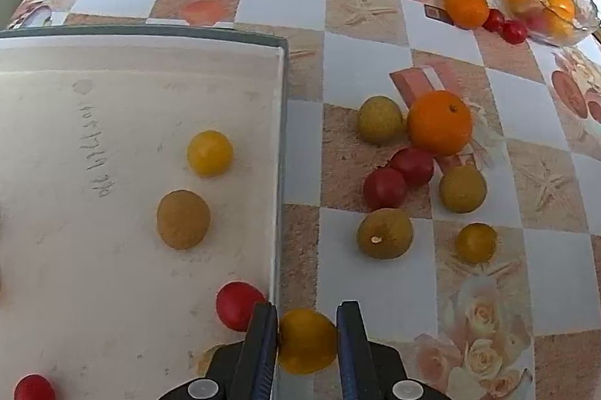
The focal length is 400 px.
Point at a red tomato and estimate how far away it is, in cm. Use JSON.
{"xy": [238, 303], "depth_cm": 15.8}
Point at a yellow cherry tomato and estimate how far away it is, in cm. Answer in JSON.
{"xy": [305, 342], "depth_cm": 11.3}
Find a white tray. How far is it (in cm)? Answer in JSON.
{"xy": [60, 107], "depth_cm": 19.1}
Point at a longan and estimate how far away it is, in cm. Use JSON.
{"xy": [183, 218], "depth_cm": 16.3}
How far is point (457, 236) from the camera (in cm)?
20.4
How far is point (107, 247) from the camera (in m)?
0.169
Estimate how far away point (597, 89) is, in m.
0.296
